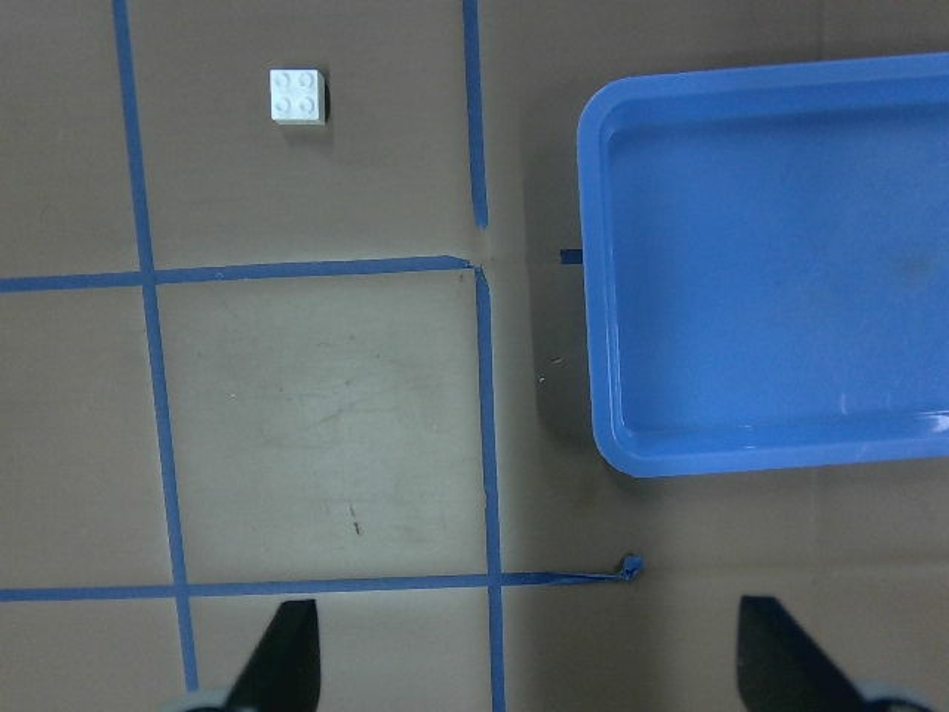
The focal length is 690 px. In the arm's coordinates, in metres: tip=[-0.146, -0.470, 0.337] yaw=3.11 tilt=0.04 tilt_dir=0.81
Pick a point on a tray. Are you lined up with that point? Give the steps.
Tray: at (765, 203)
Spot straight below the gripper: (506, 375)
Error right in the picture ≈ 0.182 m
Error up in the picture ≈ 0.121 m
Picture right, in the arm's axes = (cos(yaw), sin(yaw)) = (cos(3.11), sin(3.11)) = (-1.000, 0.032)
Picture up, in the arm's axes = (-sin(yaw), cos(yaw)) = (-0.032, -1.000)
Move = error right × picture right + error up × picture up = 0.182 × (-1.000, 0.032) + 0.121 × (-0.032, -1.000) = (-0.186, -0.115) m
Goal = tip + move = (-0.146, -0.470) + (-0.186, -0.115) = (-0.332, -0.585) m
Length of the move = √((-0.186)² + (-0.115)²) = 0.219 m
Lined up (within 0.02 m)? 0.219 ≥ 0.02, so no
